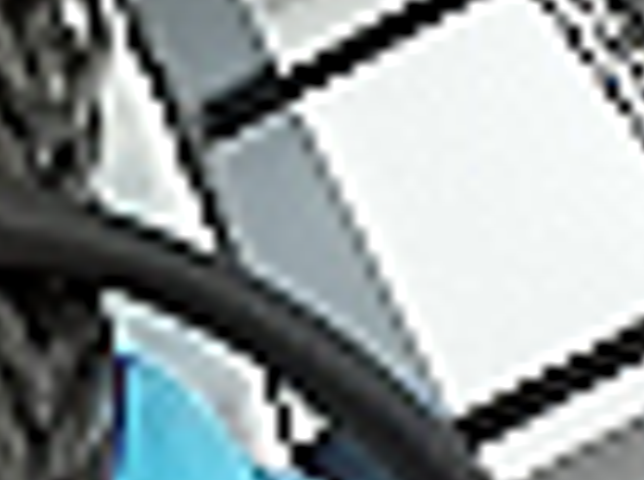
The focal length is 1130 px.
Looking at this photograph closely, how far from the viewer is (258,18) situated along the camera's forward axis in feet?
2.77

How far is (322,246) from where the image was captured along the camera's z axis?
109.5 cm

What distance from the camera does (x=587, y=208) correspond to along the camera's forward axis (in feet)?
4.13

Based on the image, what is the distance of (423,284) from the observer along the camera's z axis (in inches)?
48.82

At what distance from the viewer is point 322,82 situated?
86.6 cm

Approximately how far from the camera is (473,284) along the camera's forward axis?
1279mm

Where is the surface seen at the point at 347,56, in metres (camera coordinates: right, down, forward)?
(0.020, -0.136, 0.862)

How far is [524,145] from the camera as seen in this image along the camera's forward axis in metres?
1.13

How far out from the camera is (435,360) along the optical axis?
137.4 cm

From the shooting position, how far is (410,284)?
48.49 inches
